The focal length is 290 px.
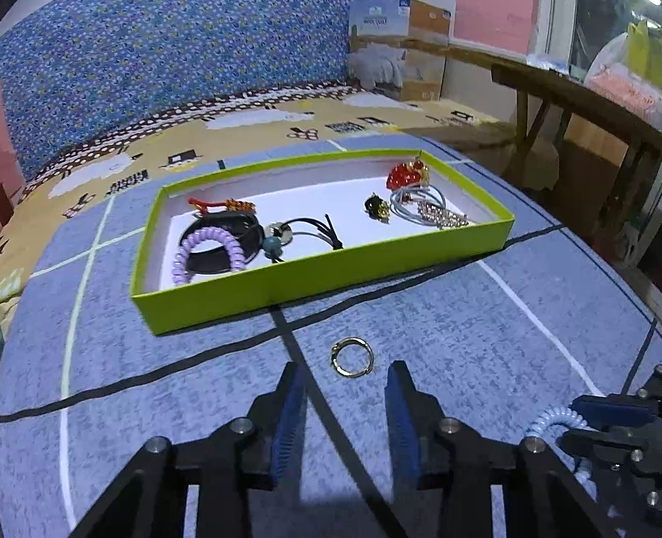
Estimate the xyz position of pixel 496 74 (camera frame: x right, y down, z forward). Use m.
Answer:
(0.301, -0.377, 0.395)

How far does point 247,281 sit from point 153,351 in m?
0.07

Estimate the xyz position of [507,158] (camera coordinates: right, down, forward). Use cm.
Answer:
(50.9, -33.7, 70.1)

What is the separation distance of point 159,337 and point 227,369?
0.174ft

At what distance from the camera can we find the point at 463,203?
26.1 centimetres

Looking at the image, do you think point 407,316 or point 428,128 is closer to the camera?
point 407,316

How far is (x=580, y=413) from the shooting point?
107mm

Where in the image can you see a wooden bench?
[586, 106]

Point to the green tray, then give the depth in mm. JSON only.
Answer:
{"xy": [329, 281], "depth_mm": 174}

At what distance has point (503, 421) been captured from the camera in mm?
116

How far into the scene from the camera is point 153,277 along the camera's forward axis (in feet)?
0.58

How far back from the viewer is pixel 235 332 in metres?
0.16

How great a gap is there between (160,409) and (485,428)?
0.17m

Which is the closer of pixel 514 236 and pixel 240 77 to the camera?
pixel 514 236

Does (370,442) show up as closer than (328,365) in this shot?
Yes

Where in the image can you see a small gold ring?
(352, 356)

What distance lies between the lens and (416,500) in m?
0.09

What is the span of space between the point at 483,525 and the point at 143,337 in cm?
19.0

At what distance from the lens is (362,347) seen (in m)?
0.15

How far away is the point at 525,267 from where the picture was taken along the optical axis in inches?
8.14
